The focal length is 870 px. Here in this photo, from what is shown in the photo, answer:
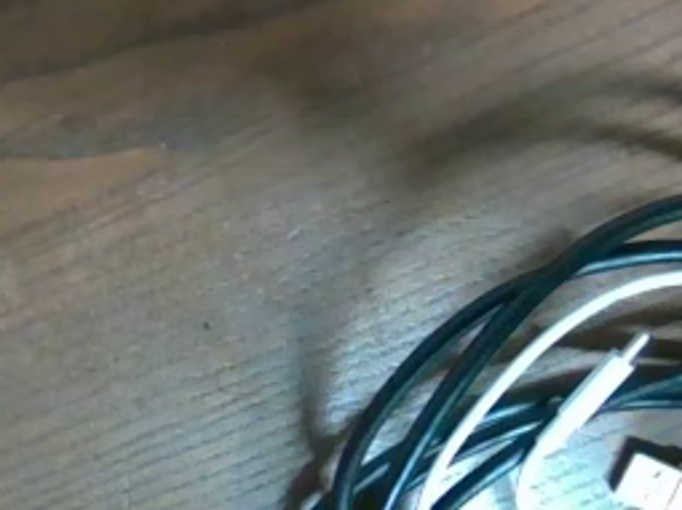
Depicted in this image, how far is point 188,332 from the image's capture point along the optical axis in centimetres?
19.1

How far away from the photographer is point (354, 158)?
19.0cm

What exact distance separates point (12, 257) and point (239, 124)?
0.06m

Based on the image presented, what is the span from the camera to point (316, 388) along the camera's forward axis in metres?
0.19

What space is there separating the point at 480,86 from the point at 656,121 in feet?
0.13

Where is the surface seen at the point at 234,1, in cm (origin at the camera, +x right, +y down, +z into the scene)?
(-2.2, -5.2, 18.6)

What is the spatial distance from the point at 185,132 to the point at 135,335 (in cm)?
4.5

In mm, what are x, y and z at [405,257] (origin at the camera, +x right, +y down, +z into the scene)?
(14, 1, 193)

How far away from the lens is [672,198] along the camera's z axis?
18.5cm

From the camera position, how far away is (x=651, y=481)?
0.654ft

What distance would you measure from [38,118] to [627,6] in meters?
0.13

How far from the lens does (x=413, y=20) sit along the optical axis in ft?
0.62

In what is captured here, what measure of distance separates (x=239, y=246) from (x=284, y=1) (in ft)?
0.17

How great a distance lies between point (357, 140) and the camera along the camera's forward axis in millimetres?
190

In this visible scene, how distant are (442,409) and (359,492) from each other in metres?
0.03

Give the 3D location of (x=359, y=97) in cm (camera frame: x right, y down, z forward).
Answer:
(0.4, -3.3, 18.9)

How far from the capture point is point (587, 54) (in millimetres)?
192

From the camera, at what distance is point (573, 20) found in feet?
0.63
